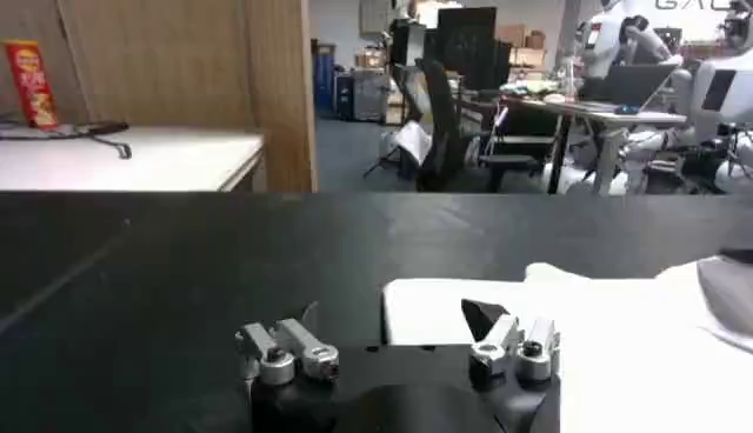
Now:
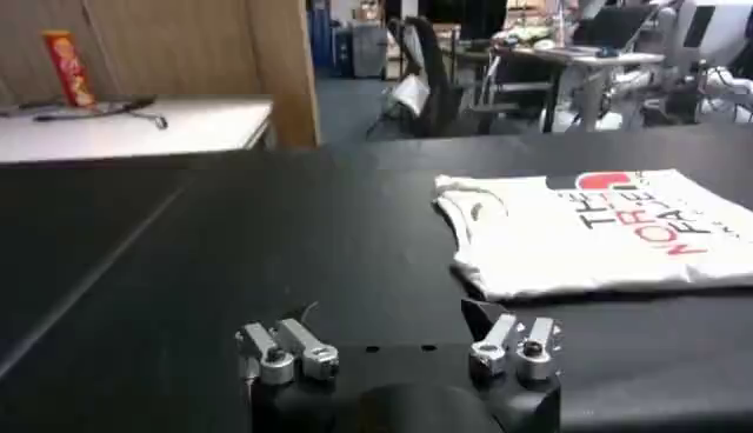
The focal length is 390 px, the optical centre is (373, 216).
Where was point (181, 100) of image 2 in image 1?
[159, 128]
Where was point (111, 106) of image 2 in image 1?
[74, 129]
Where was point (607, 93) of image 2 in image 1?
[620, 151]
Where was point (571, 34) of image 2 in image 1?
[582, 90]
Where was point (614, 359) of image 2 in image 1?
out of view
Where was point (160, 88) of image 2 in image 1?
[141, 116]
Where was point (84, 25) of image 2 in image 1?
[60, 39]
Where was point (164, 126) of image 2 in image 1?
[127, 155]
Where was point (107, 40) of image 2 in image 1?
[85, 58]
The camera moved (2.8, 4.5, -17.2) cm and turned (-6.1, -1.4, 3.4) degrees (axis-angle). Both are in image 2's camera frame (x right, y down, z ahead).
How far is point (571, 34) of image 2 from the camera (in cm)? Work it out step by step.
Match in image 1: (582, 90)
Lens distortion: small
Without the rotation = (582, 90) rotated by (6.1, 1.4, -3.4) degrees = (594, 27)
Shift in x = 594 - 571 = 23 px
Pixels from centre = 594 - 373 = 221 px
Depth = (focal length × move right - pixels from centre × move ahead) / shift = (390 × 2.8 - 221 × (-17.2)) / 23 = (1092 - (-3801.2)) / 23 = 4893.2 / 23 = 212.7 cm
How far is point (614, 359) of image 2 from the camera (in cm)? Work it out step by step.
Match in image 1: out of view, so can't triangulate
Estimated depth ≈ 27.5 cm
